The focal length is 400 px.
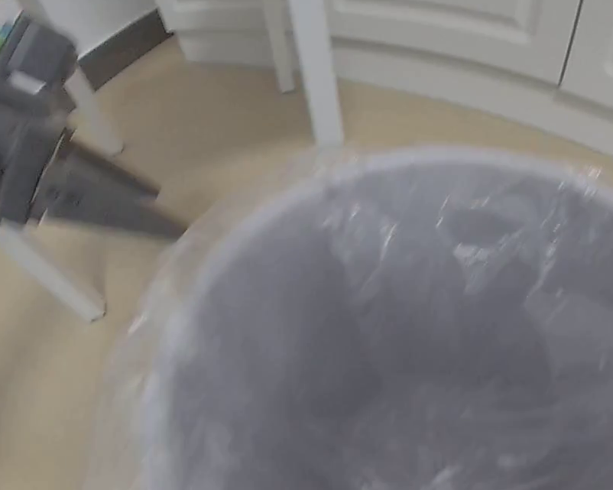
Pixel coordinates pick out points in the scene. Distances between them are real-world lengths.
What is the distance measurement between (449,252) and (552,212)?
5.0 cm

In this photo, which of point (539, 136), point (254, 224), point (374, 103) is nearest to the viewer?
point (254, 224)

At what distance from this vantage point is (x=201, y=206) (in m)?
0.575

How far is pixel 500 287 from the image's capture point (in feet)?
0.543

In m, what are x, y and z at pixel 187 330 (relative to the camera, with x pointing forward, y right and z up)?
(0.146, -0.045, -0.030)

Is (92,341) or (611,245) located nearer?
(611,245)

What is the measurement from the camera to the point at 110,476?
0.349m

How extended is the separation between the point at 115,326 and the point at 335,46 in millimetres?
564

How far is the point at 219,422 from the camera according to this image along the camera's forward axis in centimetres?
14.5

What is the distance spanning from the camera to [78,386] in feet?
1.408

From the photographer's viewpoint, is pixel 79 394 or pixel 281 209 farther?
pixel 79 394

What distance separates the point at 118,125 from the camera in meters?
0.817

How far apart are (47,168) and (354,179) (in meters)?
0.140

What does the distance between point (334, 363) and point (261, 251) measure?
71mm

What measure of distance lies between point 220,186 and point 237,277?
17.73 inches

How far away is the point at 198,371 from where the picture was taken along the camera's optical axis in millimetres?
144

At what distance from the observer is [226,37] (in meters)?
0.821

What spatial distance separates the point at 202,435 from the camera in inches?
5.30

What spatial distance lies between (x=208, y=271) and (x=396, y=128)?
51.7 centimetres

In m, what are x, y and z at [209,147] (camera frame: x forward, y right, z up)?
(0.668, -0.157, 0.160)

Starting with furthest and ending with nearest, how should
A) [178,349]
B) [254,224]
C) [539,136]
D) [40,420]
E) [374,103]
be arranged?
[374,103] > [539,136] > [40,420] > [254,224] > [178,349]

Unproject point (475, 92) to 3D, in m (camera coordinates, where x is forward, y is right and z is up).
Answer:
(0.593, 0.251, 0.251)
